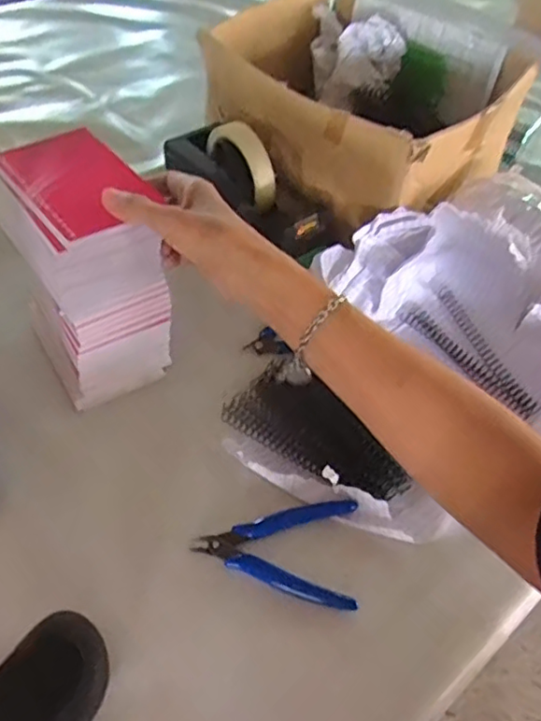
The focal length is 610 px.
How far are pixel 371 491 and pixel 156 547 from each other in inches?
6.65

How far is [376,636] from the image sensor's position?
407 millimetres

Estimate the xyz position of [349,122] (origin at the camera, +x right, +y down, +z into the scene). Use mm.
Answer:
(69, -207, 538)

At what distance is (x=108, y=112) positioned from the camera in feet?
2.746

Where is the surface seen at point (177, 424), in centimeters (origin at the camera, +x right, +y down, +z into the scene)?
(-7.9, 5.4, 51.2)

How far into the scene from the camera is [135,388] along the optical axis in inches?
20.93

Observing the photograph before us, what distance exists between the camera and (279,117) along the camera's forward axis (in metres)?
0.588

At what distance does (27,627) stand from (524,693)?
1005 mm

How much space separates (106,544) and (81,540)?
20 millimetres

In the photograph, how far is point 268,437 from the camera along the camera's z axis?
50.3 centimetres

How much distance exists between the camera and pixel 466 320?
588 millimetres

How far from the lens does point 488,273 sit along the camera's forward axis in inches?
22.05

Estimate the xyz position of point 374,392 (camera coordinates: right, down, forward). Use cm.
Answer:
(6.5, 2.0, 38.2)

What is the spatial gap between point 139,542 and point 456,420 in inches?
9.62

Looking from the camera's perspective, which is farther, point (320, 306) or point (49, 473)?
point (49, 473)

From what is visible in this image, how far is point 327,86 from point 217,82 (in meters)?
0.146

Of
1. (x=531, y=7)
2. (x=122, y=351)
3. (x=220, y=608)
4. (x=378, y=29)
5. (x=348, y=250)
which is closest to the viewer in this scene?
(x=220, y=608)

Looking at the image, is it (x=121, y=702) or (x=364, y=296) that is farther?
(x=364, y=296)

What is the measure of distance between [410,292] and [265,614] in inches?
13.39

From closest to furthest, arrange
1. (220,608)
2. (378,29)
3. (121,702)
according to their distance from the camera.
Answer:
(121,702)
(220,608)
(378,29)

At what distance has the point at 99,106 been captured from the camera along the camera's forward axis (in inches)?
32.79

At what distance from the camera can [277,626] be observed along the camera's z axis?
1.334 feet

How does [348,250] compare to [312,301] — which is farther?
[348,250]
